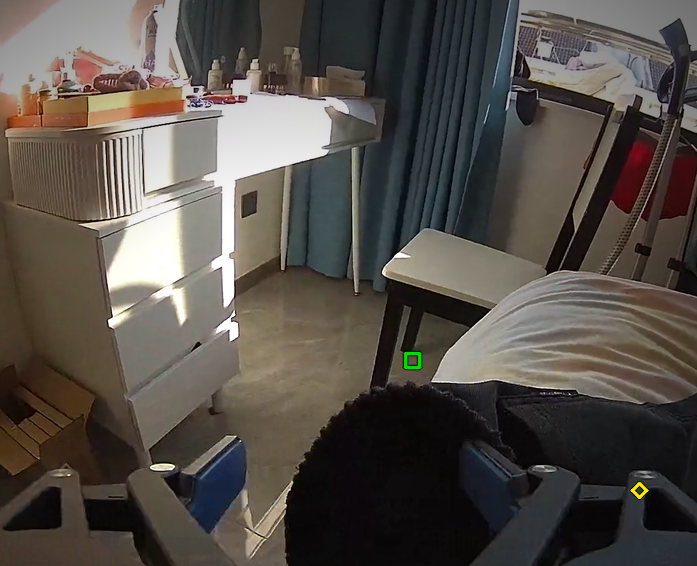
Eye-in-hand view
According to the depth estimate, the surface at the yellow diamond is 0.07 metres from the camera.
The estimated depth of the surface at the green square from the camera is 1.59 metres.
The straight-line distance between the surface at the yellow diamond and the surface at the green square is 1.54 metres.
